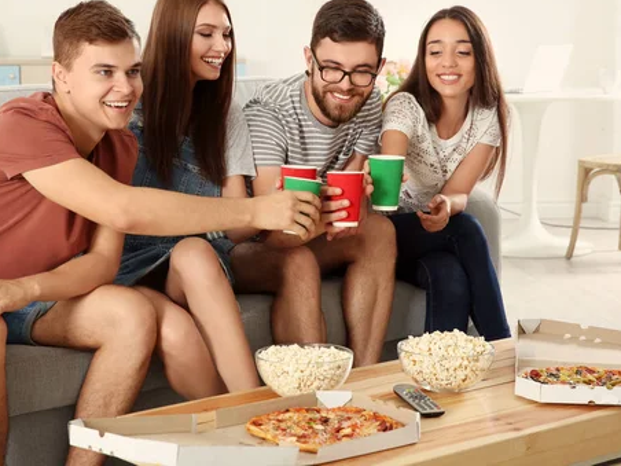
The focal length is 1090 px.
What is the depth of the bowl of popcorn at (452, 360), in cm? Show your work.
Edges: (398, 357), (493, 357)
True size ≈ 16.1 cm
Size in pixels = 493 − 398 = 95 px
Distance from the camera = focal length × true size ÷ size in pixels = 1090 × 16.1 ÷ 95 = 184.7 cm
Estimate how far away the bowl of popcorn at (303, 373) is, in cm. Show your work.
Edges: (256, 366), (353, 363)
True size ≈ 16.1 cm
Size in pixels = √((353 − 256)² + (366 − 363)²) = 97 px
Distance from the camera = focal length × true size ÷ size in pixels = 1090 × 16.1 ÷ 97 = 180.9 cm
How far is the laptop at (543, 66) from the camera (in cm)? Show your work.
Edges: (506, 93), (573, 45)
True size ≈ 38.6 cm
Size in pixels = √((573 − 506)² + (93 − 45)²) = 82 px
Distance from the camera = focal length × true size ÷ size in pixels = 1090 × 38.6 ÷ 82 = 513.1 cm
